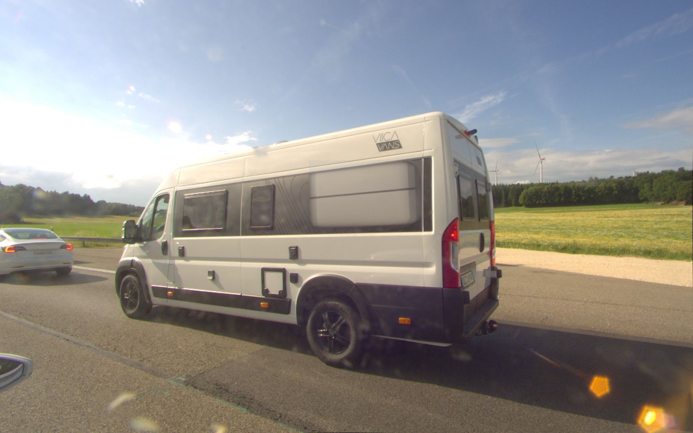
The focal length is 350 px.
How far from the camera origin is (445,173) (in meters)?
3.20

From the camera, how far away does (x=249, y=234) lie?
4462 mm

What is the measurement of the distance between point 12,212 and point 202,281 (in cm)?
1928

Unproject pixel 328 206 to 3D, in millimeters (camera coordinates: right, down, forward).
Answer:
(-201, -174, 3805)

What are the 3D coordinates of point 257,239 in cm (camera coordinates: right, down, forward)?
(-109, 19, 433)

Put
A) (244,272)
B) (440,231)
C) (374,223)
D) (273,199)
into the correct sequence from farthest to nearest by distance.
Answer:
1. (244,272)
2. (273,199)
3. (374,223)
4. (440,231)

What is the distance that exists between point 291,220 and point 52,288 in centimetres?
792

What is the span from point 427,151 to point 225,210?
282 centimetres

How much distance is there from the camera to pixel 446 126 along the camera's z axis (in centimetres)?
326

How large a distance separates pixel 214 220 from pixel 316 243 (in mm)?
2490

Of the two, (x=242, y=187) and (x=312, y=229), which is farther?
(x=242, y=187)

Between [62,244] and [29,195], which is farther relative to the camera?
[29,195]

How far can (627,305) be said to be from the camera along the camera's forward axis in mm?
6722

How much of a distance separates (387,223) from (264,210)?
169 centimetres

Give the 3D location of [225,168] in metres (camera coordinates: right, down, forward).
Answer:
(-1.64, -0.71, 4.80)

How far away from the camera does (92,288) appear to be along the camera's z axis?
841 centimetres

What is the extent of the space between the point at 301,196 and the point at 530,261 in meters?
14.5

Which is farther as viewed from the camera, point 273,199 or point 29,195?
point 29,195

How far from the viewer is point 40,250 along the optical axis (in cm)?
1003

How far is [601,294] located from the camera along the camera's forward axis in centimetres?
774

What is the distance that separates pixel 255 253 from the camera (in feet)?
14.2

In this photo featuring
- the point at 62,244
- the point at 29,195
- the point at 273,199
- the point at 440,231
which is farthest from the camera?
the point at 29,195

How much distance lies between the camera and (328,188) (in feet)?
12.6
